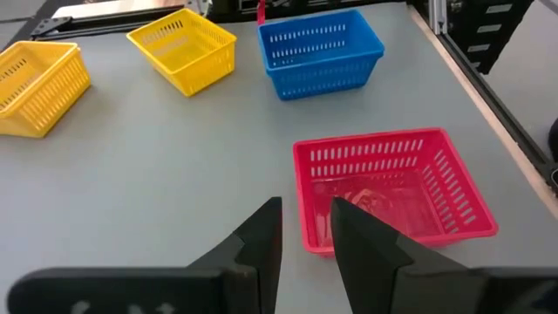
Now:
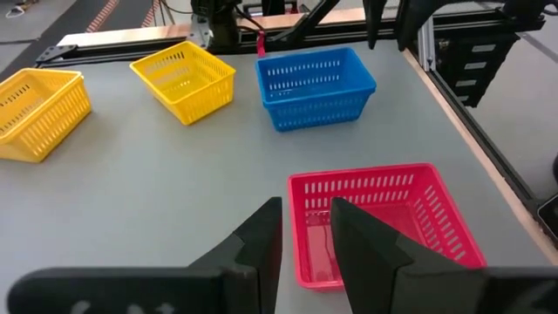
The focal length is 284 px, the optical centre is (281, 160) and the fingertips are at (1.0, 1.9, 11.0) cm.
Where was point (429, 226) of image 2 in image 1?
[438, 192]
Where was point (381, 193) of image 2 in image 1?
[389, 159]
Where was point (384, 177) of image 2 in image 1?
[392, 143]
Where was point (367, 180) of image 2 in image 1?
[375, 146]
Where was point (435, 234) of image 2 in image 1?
[444, 199]
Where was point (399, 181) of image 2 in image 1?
[408, 147]
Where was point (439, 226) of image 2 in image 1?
[449, 191]
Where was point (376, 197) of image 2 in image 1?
[383, 164]
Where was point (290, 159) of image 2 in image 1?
[295, 127]
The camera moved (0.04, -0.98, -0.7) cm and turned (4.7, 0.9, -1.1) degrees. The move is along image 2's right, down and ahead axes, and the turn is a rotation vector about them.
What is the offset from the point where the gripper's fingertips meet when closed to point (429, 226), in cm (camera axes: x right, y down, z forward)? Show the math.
In image 1: (438, 192)
Lens distortion: small
With the camera's turn undone = (438, 192) rotated by (-4.7, -0.9, 1.1) degrees = (433, 218)
Shift in y = 218 - 226 = -8 px, too small to triangulate
Depth ≈ 28.3 cm
Right of the camera ≈ 15.0 cm
Down from the camera ≈ 6.7 cm
From the fingertips = (right, down, depth) - fingertips = (15.0, 6.7, 28.3) - (1.0, 1.9, 11.0) = (14.0, 4.8, 17.3) cm
Between the fingers? no
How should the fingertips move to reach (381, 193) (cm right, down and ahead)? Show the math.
In image 1: (389, 159)
Lens distortion: small
With the camera's turn undone = (389, 159) rotated by (-4.7, -0.9, 1.1) degrees = (384, 184)
Shift in y = 184 - 193 = -9 px, too small to triangulate
Depth ≈ 30.9 cm
Right of the camera = (x - centre x) × depth / focal length = (381 - 281) × 30.9 / 284 = 10.9 cm
Down from the camera = (y - centre y) × depth / focal length = (193 - 160) × 30.9 / 284 = 3.6 cm
From the fingertips = (right, down, depth) - fingertips = (10.9, 3.6, 30.9) - (1.0, 1.9, 11.0) = (9.9, 1.7, 19.9) cm
Between the fingers? no
